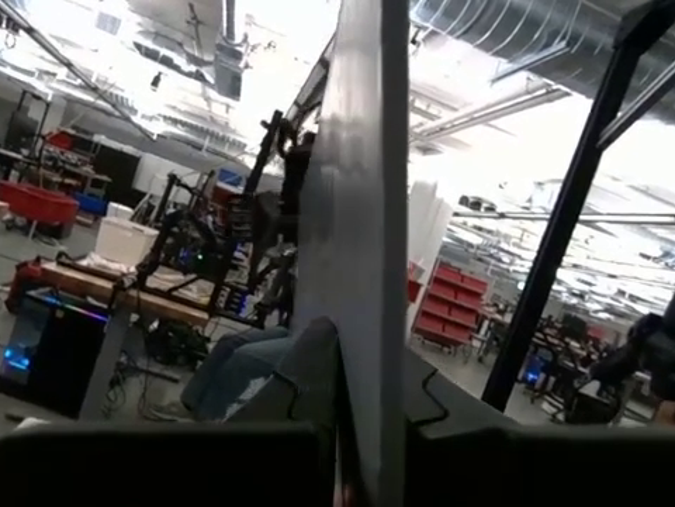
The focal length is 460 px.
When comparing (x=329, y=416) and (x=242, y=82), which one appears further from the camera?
(x=242, y=82)

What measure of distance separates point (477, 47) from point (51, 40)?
436.7cm

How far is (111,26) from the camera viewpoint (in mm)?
4621

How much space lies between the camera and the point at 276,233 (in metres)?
0.500

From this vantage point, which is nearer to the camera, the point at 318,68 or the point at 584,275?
the point at 318,68

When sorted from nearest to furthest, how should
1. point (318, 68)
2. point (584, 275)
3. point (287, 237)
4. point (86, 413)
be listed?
point (287, 237) < point (86, 413) < point (318, 68) < point (584, 275)

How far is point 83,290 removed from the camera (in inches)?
77.26

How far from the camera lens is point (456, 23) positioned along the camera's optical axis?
2450 millimetres

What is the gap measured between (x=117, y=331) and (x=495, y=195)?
164.14 inches

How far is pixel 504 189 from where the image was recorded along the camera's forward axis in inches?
199.23

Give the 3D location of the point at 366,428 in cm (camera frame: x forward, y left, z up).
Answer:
(6.4, -0.4, -2.5)

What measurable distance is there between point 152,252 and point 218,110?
316.1 centimetres

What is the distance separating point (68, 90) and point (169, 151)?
121.4 cm

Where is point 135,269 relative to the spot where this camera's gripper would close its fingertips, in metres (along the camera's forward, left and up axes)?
(2.093, 1.013, -0.061)

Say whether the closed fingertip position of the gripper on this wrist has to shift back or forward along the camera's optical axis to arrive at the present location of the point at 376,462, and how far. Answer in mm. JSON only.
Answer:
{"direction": "back", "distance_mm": 51}

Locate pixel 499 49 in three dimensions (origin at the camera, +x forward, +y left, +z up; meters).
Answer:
(2.585, -0.889, 1.120)

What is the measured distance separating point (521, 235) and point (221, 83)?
12.004ft

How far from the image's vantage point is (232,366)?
8.061 ft

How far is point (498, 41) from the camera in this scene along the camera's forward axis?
8.286 ft

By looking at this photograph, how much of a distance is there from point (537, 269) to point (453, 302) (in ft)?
14.849

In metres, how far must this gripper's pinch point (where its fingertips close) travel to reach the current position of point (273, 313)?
2.330

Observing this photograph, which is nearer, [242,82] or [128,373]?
[128,373]

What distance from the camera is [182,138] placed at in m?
5.003

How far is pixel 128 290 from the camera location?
200.8cm

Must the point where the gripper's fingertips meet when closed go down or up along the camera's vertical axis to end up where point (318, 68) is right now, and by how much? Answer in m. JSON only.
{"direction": "up", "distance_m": 1.360}

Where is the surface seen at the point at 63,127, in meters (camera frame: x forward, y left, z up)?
(4.671, 2.951, 1.359)

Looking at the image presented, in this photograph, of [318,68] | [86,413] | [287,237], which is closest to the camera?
[287,237]
